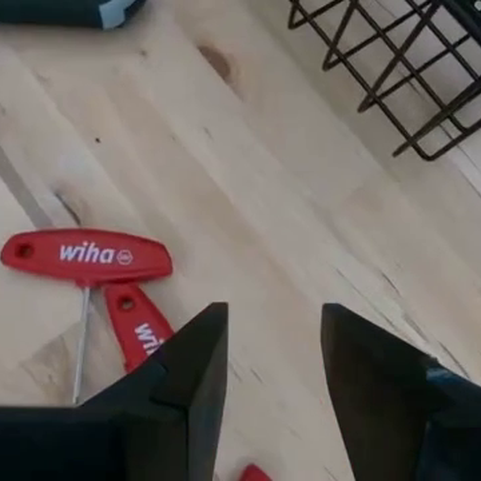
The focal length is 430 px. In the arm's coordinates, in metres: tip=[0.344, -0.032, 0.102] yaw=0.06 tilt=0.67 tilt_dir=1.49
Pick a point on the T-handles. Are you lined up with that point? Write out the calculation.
T-handles: pixel (86, 257)
Spot straight below the gripper: (233, 346)
Gap right in the picture ≈ -0.070 m
Gap up in the picture ≈ 0.037 m
Picture right, in the arm's axes = (cos(yaw), sin(yaw)) = (cos(0.06), sin(0.06)) = (0.998, 0.060)
Picture up, in the arm's axes = (-sin(yaw), cos(yaw)) = (-0.060, 0.998)
Move = gap right * picture right + gap up * picture up = -0.070 * (0.998, 0.060) + 0.037 * (-0.060, 0.998) = (-0.072, 0.033) m
Goal = tip + move = (0.344, -0.032) + (-0.072, 0.033) = (0.272, 0.001) m
Distance to move = sqrt((-0.072)^2 + 0.033^2) = 0.079 m
Lined up (within 0.02 m)? 0.079 >= 0.02, so no
